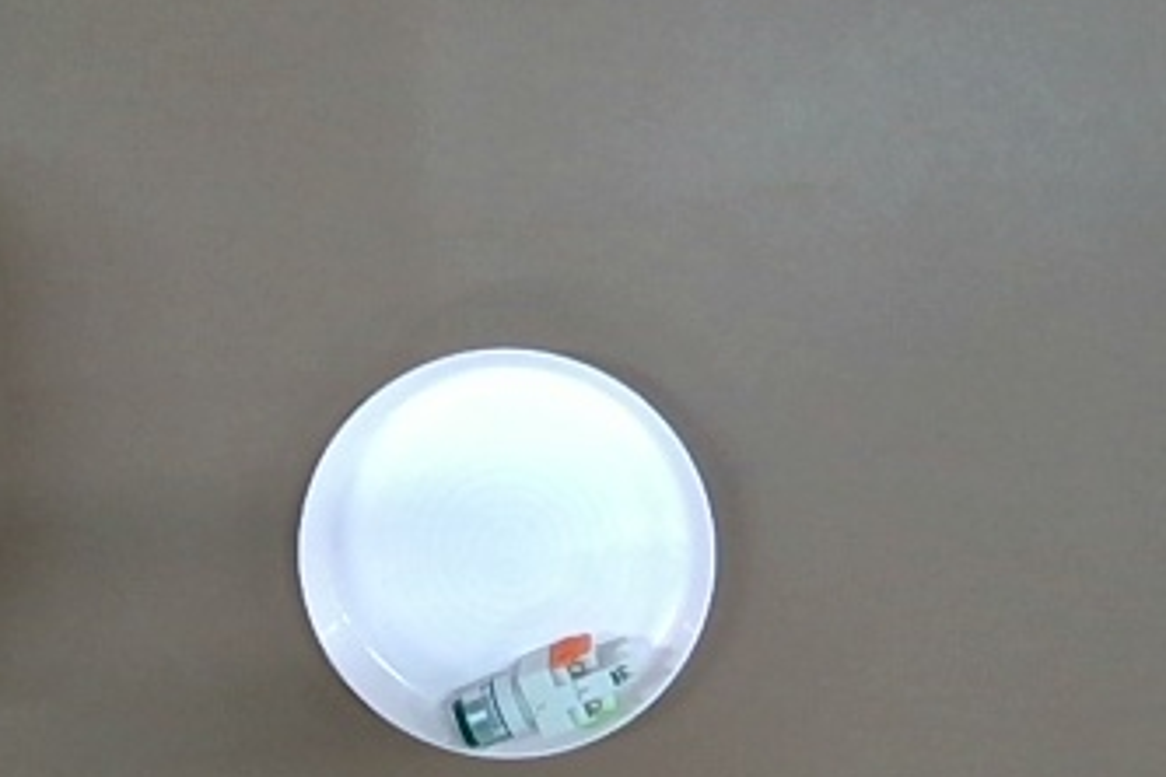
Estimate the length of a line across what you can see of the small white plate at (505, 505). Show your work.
True size ~ 18.3 cm
Opposite edges: (299, 554), (712, 554)
Size in the image = 712 - 299 = 413 px
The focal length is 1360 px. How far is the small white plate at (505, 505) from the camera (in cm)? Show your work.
Distance from the camera = focal length * true size / size in the image = 1360 * 18.3 / 413 = 60.3 cm
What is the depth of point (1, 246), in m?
0.605
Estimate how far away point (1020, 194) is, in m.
0.588
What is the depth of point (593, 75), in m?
0.587
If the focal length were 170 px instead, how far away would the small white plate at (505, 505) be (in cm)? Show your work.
Distance from the camera = focal length * true size / size in the image = 170 * 18.3 / 413 = 7.5 cm
